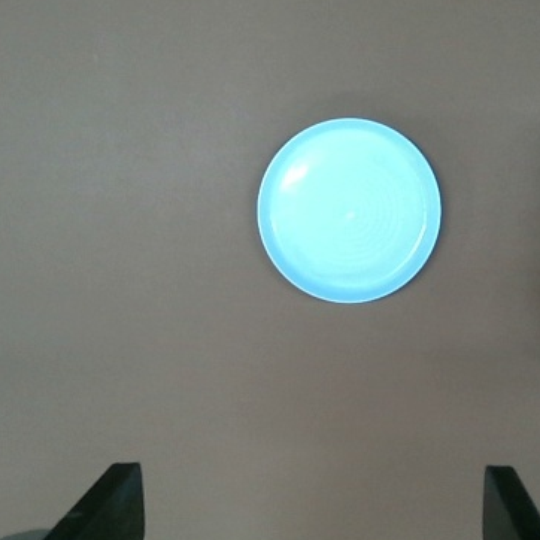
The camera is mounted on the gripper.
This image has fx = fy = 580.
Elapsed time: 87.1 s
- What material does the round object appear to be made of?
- It seems to be made of shiny plastic.
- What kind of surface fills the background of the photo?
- It is a plain, smooth grey-brown surface, like a tabletop.
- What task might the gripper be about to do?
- Possibly picking up the plate
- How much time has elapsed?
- 87.1 s
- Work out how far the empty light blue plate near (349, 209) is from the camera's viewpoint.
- about 598 millimetres
